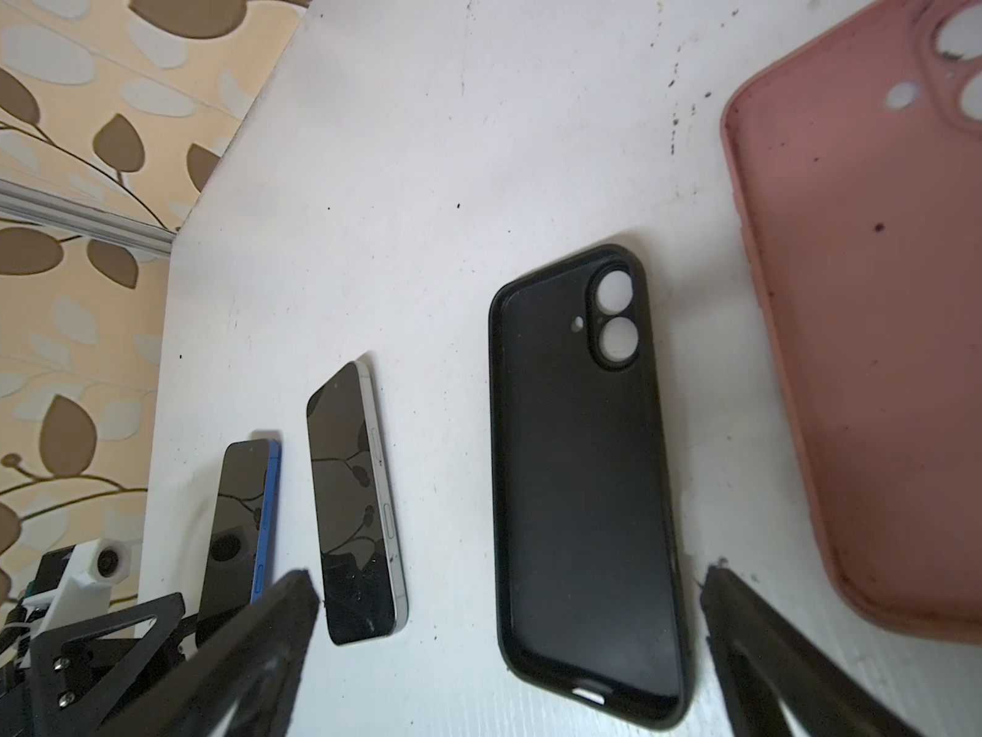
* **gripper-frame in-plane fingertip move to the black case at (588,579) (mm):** right 31 and down 48
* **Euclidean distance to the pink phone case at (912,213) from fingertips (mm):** 138
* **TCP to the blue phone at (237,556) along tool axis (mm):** 164
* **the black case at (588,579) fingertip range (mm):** 69
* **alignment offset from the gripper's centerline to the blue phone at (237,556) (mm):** left 209 and down 187
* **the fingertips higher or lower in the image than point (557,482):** lower
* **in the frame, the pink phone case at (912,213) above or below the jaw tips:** above
